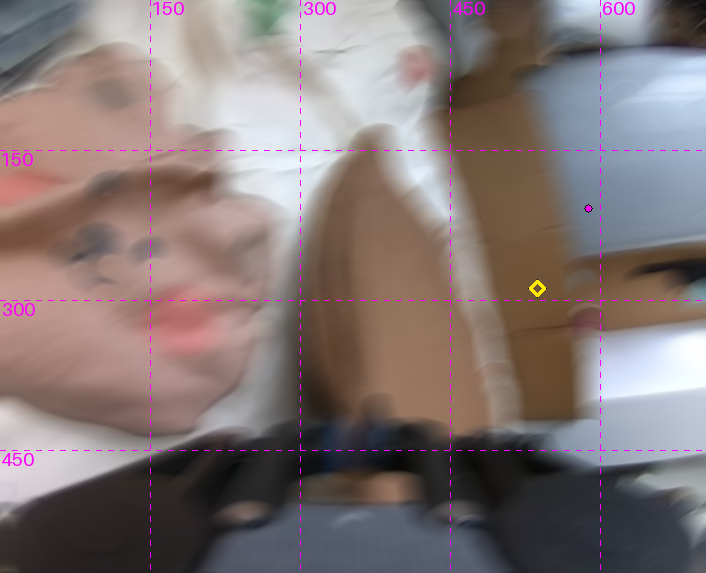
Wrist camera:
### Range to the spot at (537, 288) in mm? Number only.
645

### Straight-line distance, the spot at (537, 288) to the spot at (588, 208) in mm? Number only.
202

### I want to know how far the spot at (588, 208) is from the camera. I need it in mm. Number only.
603

